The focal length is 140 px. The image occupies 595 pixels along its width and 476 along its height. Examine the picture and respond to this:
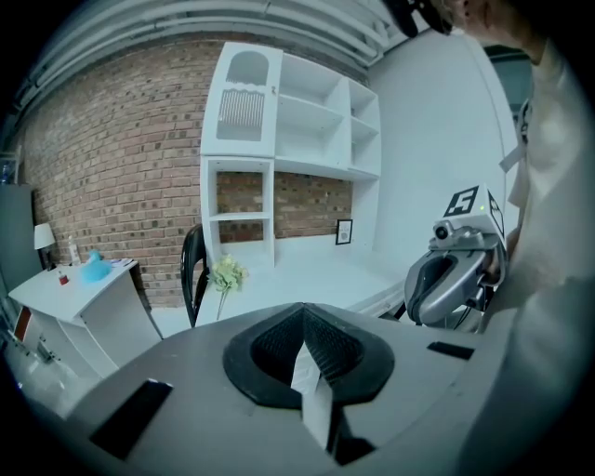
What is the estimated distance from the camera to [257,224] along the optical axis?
0.880m

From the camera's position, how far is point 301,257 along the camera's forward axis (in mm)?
803

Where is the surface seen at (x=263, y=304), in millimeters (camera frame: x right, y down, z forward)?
(-116, 215, 413)

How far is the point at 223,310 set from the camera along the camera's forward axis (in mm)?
367

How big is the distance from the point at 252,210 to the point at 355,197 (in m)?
0.766

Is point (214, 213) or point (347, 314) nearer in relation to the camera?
point (347, 314)

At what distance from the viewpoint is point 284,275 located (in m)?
0.596

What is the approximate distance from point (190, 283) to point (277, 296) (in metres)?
0.284

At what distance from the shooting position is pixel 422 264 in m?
0.151

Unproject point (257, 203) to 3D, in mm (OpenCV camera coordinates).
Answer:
(-265, -212, 847)

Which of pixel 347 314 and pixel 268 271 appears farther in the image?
pixel 268 271

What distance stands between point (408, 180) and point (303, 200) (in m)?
0.670

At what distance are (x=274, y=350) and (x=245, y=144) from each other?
2.038 feet

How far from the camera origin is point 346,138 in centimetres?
65.4

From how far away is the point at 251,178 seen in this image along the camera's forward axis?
79.5 cm

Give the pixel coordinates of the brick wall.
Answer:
(112,185)

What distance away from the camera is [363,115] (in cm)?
75.9

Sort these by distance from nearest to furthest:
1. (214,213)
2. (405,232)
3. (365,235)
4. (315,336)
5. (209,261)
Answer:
(315,336) < (209,261) < (214,213) < (405,232) < (365,235)
